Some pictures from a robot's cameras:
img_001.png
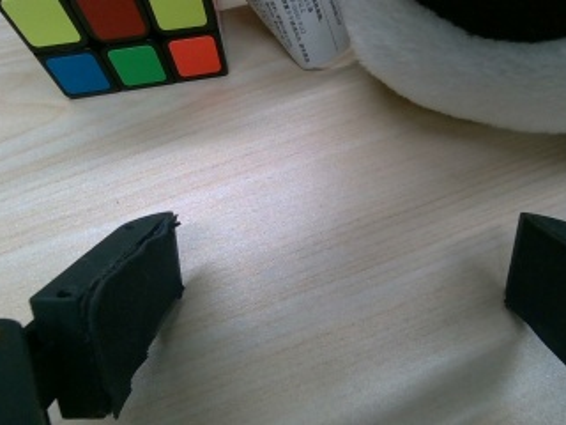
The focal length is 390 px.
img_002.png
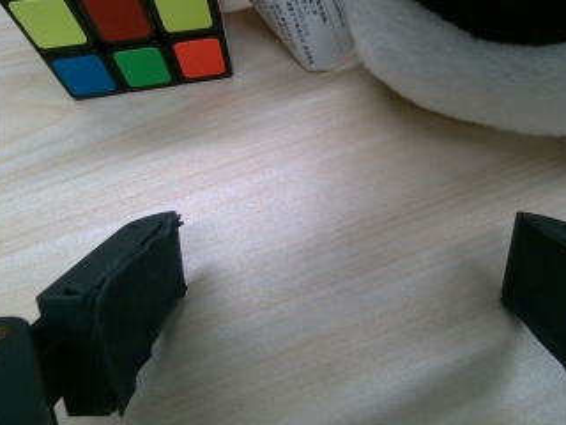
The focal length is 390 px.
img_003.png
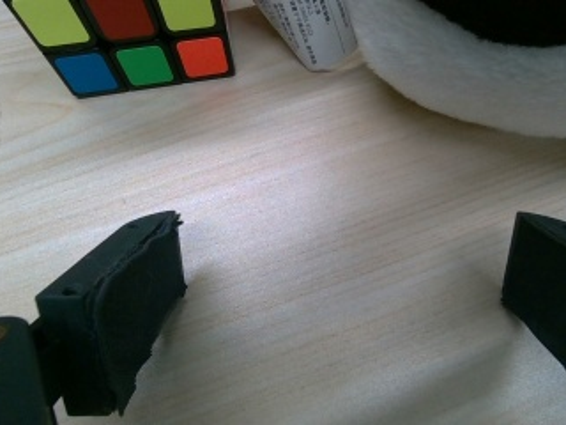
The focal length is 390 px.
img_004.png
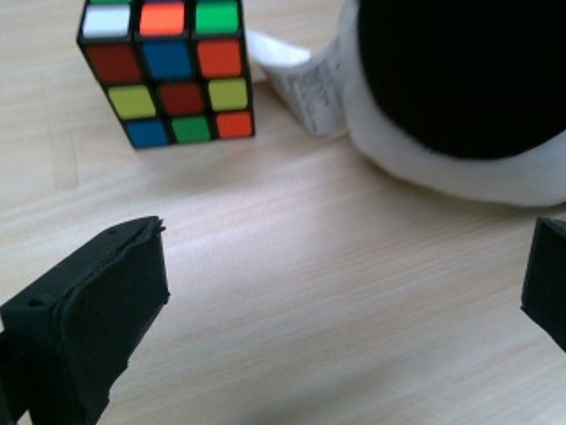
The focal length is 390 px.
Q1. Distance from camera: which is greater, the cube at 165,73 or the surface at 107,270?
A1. Of the two, the cube at 165,73 and the surface at 107,270, the farther is the cube at 165,73.

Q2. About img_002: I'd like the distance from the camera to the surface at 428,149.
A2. The surface at 428,149 appears at a camera distance of 4.7 inches.

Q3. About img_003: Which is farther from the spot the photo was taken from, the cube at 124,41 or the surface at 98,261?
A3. Of the cube at 124,41 and the surface at 98,261, the one farther from the camera is the cube at 124,41.

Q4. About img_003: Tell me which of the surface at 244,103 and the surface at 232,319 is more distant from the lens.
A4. From the camera's viewpoint, the farther of the surface at 244,103 and the surface at 232,319 is the surface at 244,103.

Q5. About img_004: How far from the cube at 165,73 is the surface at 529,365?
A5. The actual distance between the surface at 529,365 and the cube at 165,73 is close to 6.7 inches.

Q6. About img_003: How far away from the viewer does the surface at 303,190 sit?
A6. In camera coordinates, the surface at 303,190 has a depth of 4.5 inches.

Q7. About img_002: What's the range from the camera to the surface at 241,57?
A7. Relative to the camera, the surface at 241,57 sits at a depth of 5.6 inches.

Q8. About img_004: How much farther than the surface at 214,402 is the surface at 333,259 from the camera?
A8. Depth-wise, the surface at 333,259 exceeds the surface at 214,402 by 0.9 inches.

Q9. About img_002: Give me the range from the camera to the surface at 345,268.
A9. From where the picture was taken, the surface at 345,268 is about 4.1 inches away.

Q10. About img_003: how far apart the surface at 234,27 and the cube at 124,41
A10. The estimated distance from the cube at 124,41 to the surface at 234,27 is 1.9 inches.

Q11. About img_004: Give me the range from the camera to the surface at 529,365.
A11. Measured from the camera, the surface at 529,365 is 5.2 inches away.

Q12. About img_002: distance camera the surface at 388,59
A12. The camera sees the surface at 388,59 at a depth of 3.6 inches.

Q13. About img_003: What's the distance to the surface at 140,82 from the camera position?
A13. Relative to the camera, the surface at 140,82 sits at a depth of 5.3 inches.

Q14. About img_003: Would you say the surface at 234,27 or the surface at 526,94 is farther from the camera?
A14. Comparing how far the surface at 234,27 and the surface at 526,94 are from the camera, the farther is the surface at 234,27.

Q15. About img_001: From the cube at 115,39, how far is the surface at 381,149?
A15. The Euclidean distance from the cube at 115,39 to the surface at 381,149 measures 3.4 inches.

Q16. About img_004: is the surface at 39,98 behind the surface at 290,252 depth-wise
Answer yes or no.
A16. Yes.

